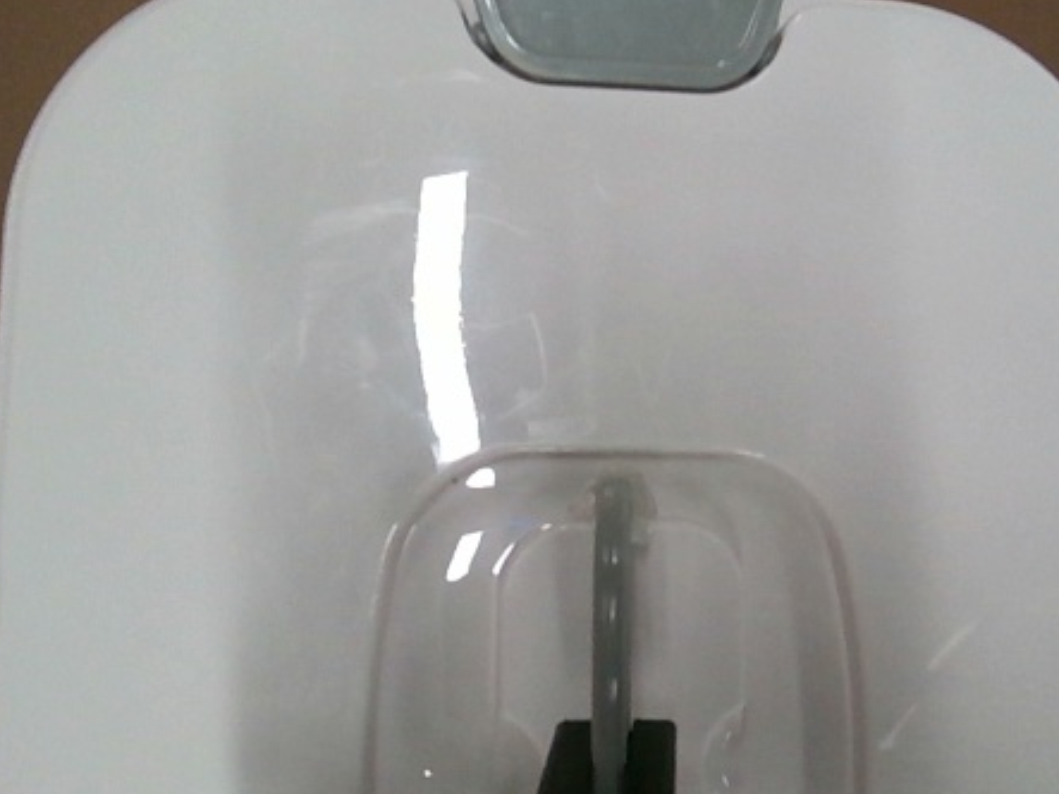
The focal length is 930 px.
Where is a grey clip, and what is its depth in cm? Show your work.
Location: (574, 10)
Edge pixels: (477, 3), (775, 26)
Size in the image = √((775 − 477)² + (26 − 3)²) = 299 px
Actual size ≈ 6.0 cm
Distance from the camera = focal length × actual size / size in the image = 930 × 6.0 / 299 = 18.7 cm
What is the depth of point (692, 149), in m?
0.190
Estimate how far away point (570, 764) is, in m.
0.145
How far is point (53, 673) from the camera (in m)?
0.158
